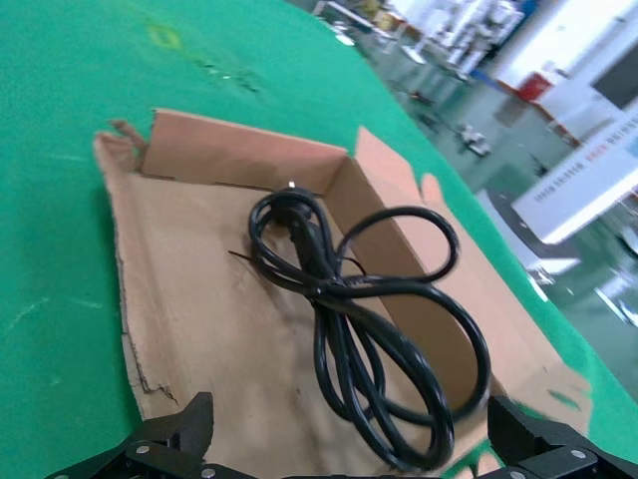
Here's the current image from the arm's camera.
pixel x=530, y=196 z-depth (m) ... 2.2
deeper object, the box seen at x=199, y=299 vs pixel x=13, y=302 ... box seen at x=199, y=299
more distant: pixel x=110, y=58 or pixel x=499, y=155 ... pixel x=499, y=155
